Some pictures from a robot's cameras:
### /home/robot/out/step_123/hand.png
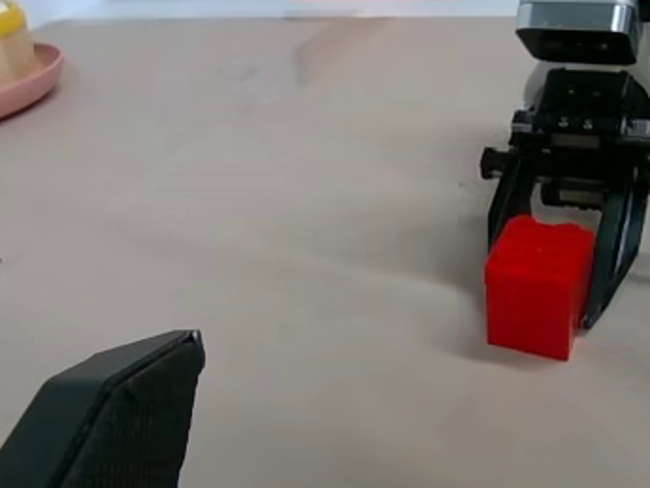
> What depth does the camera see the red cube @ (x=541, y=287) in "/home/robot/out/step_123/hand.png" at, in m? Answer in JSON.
{"result_m": 0.244}
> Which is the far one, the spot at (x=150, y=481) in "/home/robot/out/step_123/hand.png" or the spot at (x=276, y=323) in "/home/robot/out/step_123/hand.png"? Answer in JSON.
{"result": "spot at (x=276, y=323) in \"/home/robot/out/step_123/hand.png\""}
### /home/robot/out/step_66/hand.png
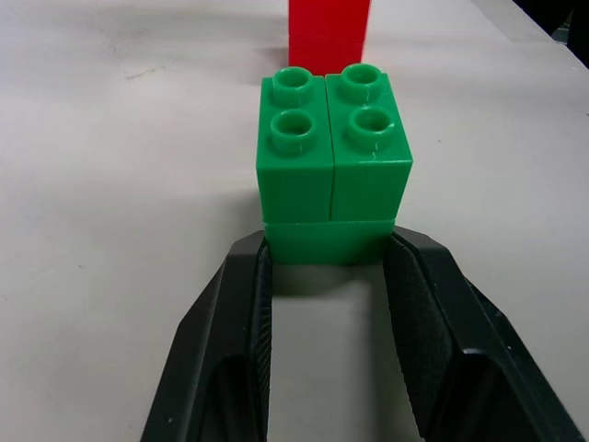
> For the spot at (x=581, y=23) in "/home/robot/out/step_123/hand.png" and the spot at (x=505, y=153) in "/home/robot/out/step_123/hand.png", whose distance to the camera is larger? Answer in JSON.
{"result": "spot at (x=505, y=153) in \"/home/robot/out/step_123/hand.png\""}
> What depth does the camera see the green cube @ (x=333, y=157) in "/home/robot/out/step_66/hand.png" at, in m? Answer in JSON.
{"result_m": 0.077}
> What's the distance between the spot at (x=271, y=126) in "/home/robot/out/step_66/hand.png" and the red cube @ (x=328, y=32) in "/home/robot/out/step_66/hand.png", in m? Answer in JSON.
{"result_m": 0.077}
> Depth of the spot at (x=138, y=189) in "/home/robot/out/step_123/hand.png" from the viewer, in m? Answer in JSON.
{"result_m": 0.447}
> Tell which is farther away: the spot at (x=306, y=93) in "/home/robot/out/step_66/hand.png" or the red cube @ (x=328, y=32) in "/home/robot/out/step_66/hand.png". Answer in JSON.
{"result": "red cube @ (x=328, y=32) in \"/home/robot/out/step_66/hand.png\""}
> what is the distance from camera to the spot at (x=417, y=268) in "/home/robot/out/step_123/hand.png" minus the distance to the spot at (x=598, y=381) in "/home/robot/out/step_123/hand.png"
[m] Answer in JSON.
{"result_m": 0.080}
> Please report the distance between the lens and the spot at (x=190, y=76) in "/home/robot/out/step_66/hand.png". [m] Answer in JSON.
{"result_m": 0.150}
